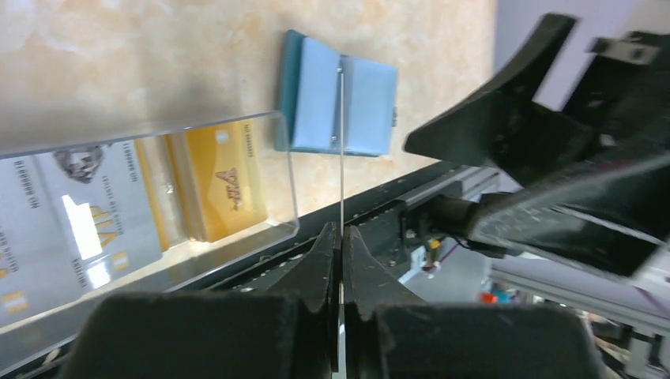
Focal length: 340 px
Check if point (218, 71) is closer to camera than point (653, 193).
nope

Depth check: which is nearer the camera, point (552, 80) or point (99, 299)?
Point (99, 299) is closest.

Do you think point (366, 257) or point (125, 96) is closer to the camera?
Point (366, 257) is nearer.

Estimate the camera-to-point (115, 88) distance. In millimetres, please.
It's about 214 mm away.

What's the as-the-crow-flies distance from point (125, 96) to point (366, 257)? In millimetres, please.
That's roughly 203 mm.

